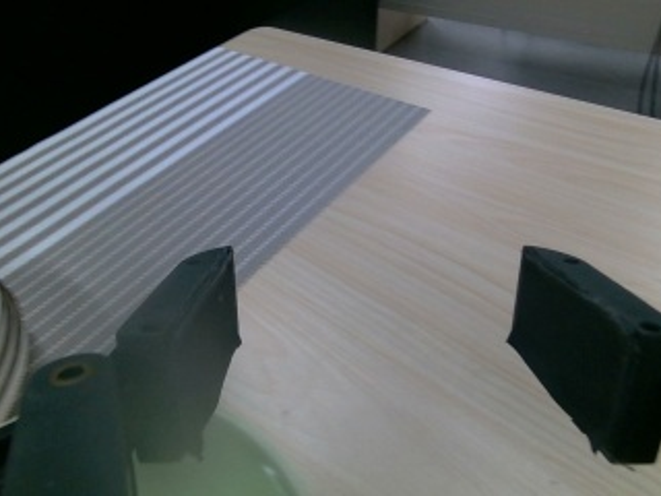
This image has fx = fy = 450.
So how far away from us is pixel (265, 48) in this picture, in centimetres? Roughly 53.9 centimetres.
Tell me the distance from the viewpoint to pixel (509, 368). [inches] About 9.2 inches from the camera.
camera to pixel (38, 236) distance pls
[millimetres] Estimated at 348 millimetres.
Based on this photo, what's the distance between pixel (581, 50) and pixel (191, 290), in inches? Close to 84.0 inches.
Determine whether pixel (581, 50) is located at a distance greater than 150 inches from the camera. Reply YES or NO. NO.
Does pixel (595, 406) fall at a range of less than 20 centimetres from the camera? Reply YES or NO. YES.
